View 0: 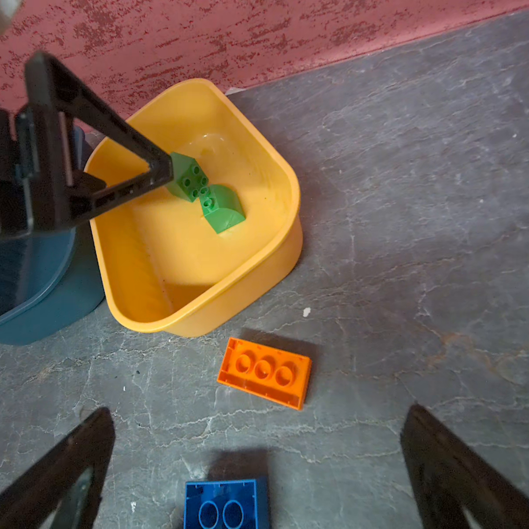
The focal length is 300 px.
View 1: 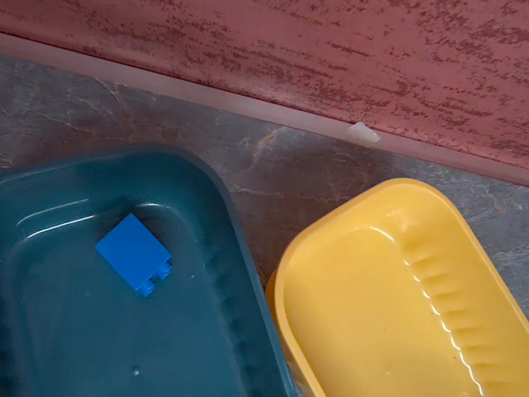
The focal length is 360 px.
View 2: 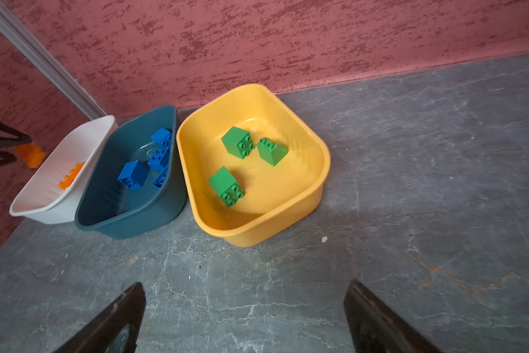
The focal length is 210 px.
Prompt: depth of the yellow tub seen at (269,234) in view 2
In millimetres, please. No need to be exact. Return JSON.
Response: {"answer_mm": 237}

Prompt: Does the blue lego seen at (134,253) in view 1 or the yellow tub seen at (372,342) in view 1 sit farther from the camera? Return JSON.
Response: {"answer": "yellow tub"}

